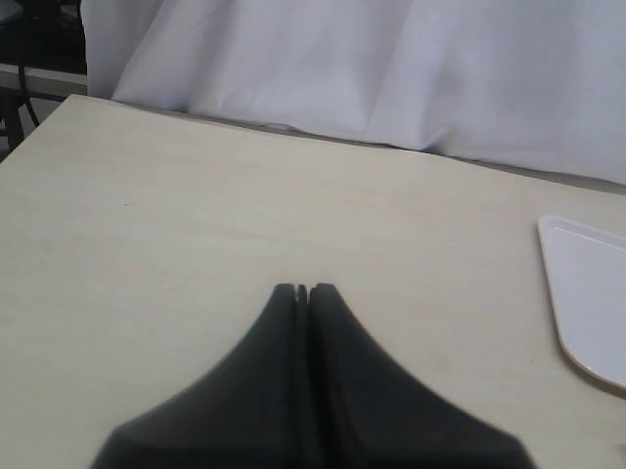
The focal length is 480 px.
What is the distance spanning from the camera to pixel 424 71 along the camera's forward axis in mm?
614

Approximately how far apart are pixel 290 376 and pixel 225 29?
1.917ft

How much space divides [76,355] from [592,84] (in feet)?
2.082

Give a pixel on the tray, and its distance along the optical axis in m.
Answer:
(592,304), 0.453 m

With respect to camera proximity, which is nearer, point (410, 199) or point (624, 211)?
point (410, 199)

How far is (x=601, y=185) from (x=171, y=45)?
24.11 inches

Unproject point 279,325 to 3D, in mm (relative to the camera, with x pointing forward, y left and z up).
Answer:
(94, 6, -22)

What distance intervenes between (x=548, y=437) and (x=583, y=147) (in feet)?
1.495

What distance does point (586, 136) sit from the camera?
25.17 inches

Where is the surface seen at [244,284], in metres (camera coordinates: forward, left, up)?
(0.398, 0.056, -0.060)

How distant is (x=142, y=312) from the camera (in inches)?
13.95

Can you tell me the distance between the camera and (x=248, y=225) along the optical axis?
1.543 ft

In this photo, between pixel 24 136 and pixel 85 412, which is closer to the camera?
pixel 85 412

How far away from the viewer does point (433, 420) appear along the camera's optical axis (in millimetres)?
63

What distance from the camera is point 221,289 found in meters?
0.388

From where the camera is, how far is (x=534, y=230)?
55.3 cm

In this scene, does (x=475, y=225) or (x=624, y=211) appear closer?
(x=475, y=225)

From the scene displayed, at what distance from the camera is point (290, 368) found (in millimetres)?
78
